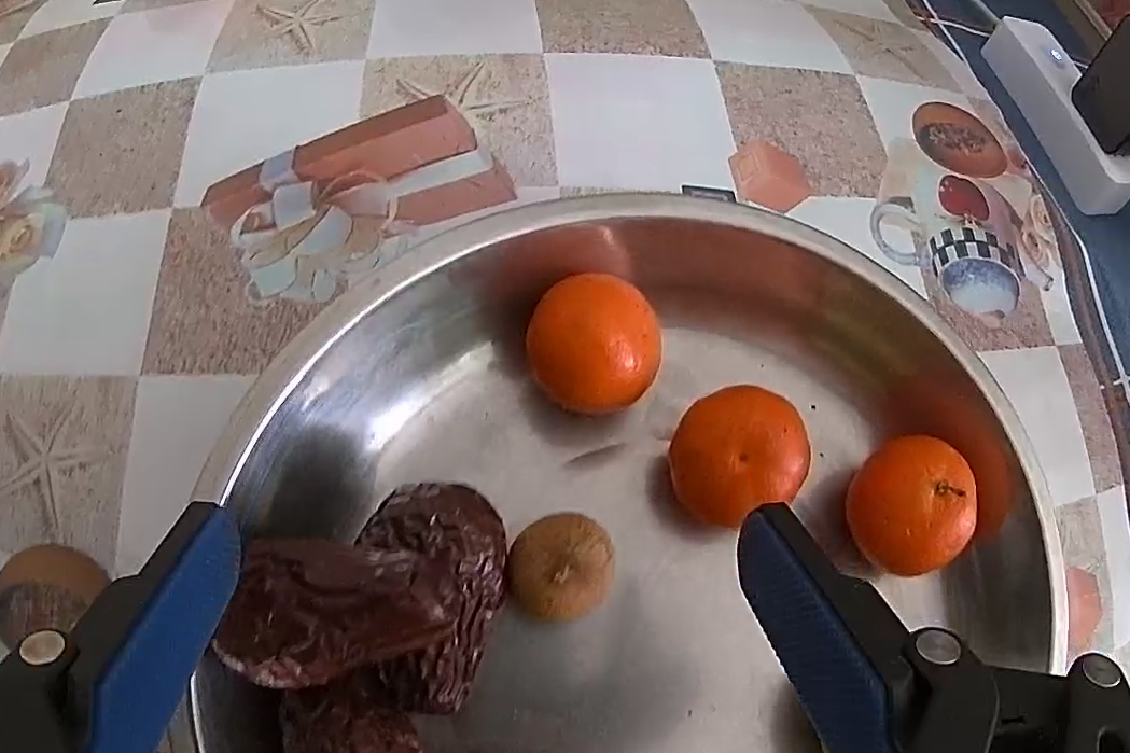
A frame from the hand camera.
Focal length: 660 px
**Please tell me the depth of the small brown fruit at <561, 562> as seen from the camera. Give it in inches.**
About 5.3 in.

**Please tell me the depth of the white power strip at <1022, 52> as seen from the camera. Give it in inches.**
About 9.1 in.

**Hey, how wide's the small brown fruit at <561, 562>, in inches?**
About 0.9 in.

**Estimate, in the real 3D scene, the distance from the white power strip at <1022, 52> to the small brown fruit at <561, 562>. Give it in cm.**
About 33.3 cm.

